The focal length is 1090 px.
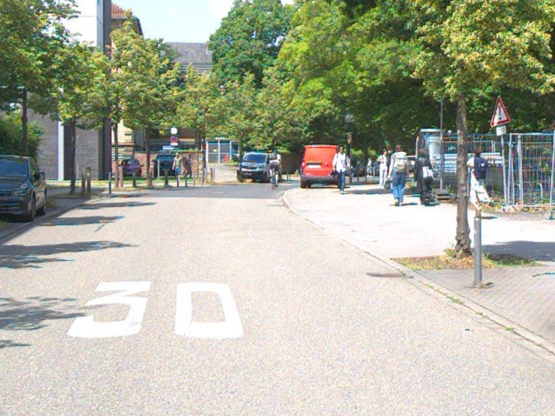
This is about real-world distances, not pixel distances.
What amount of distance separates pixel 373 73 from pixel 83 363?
45097mm

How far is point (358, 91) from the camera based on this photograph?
5614 cm

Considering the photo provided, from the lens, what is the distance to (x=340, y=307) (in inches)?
441

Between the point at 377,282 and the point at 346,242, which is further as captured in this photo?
the point at 346,242

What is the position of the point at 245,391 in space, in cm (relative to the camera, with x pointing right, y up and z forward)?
(-21, -115, 723)

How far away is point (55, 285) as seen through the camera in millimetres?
13017

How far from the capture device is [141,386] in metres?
7.23

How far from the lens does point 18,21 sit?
23668 millimetres

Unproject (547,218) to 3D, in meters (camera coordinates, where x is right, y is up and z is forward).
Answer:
(6.48, -0.25, 25.91)

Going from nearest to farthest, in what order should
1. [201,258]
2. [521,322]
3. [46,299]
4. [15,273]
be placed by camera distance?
[521,322] < [46,299] < [15,273] < [201,258]

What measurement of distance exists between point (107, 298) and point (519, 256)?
7310 millimetres

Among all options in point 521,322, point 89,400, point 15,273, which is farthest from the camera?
point 15,273

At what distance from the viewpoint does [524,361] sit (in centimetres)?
843

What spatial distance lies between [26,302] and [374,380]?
513 centimetres

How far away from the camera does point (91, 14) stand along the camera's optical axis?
64058mm

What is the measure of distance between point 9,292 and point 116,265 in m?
2.86

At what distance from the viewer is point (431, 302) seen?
38.7ft

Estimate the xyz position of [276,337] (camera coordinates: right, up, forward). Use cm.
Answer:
(-1, -105, 925)

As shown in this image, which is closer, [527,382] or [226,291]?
[527,382]

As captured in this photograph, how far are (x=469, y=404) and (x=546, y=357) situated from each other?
6.65ft

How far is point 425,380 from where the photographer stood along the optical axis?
7.57 m

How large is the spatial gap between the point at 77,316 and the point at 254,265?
5448mm

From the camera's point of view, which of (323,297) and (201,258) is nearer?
(323,297)
